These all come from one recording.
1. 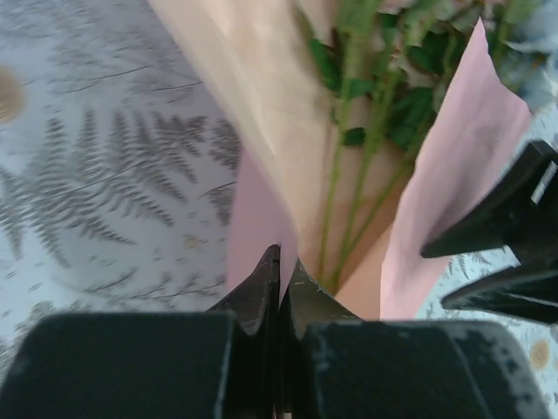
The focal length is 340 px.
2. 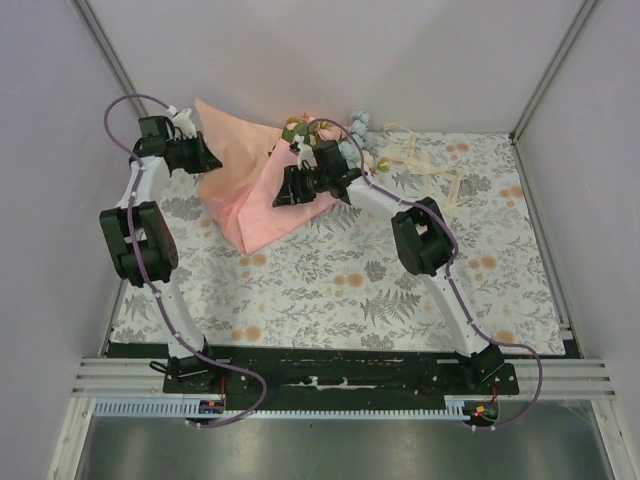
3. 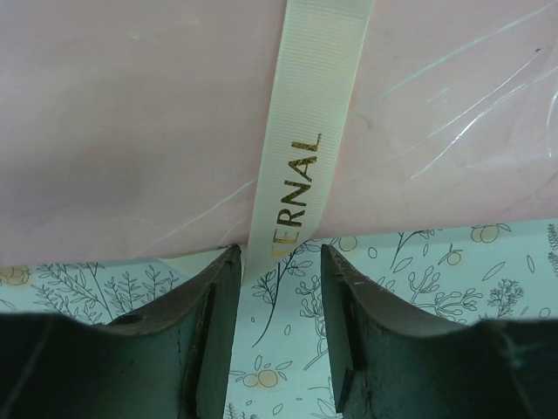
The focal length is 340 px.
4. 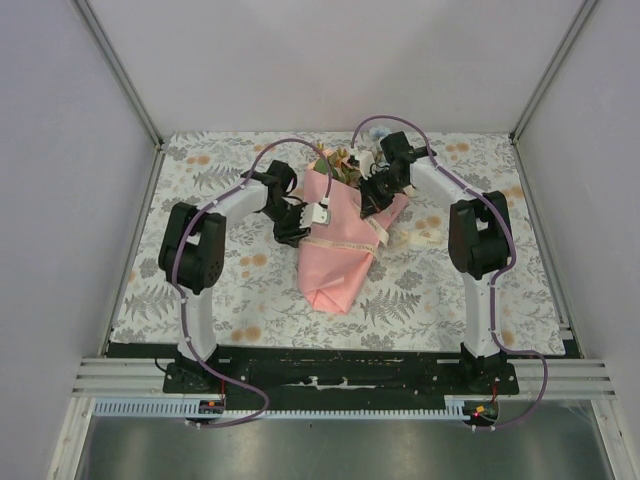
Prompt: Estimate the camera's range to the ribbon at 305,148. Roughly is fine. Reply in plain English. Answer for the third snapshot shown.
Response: The depth is 12 centimeters.

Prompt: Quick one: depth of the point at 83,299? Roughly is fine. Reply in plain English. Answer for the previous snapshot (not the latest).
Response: Roughly 18 centimeters.

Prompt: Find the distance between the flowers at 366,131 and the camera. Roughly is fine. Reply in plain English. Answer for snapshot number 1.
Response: Maybe 32 centimeters.

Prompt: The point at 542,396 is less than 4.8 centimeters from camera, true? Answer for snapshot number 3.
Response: yes

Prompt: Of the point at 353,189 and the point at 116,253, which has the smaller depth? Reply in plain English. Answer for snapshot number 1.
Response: That would be the point at 116,253.

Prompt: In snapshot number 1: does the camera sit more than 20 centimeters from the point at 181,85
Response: yes

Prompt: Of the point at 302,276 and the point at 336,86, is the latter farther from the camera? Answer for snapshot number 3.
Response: no

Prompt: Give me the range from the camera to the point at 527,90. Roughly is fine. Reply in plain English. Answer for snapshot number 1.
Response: I'd estimate 34 centimeters.

